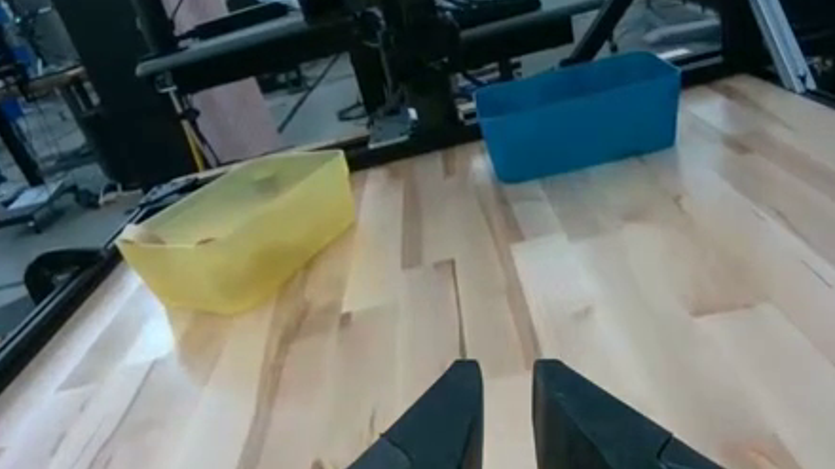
<question>Determine if the yellow basket seen at (x=221, y=249) sits right or left of the bright blue basket seen at (x=574, y=118) in the picture.
(A) right
(B) left</question>
<answer>B</answer>
<question>From this view, does the bright blue basket seen at (x=574, y=118) appear wider than 44 centimeters?
(A) No
(B) Yes</question>
<answer>A</answer>
<question>The direction from the yellow basket seen at (x=221, y=249) to the bright blue basket seen at (x=574, y=118) in the image: down or up?
(A) up
(B) down</question>
<answer>A</answer>
